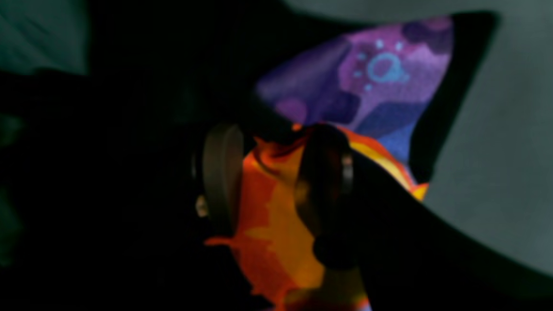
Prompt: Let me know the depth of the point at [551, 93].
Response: Approximately 11 centimetres.

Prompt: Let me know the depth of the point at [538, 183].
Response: Approximately 11 centimetres.

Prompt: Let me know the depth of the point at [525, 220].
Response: Approximately 12 centimetres.

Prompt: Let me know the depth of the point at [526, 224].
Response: Approximately 12 centimetres.

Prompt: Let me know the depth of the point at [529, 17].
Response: Approximately 11 centimetres.

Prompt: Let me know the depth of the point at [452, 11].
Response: Approximately 11 centimetres.

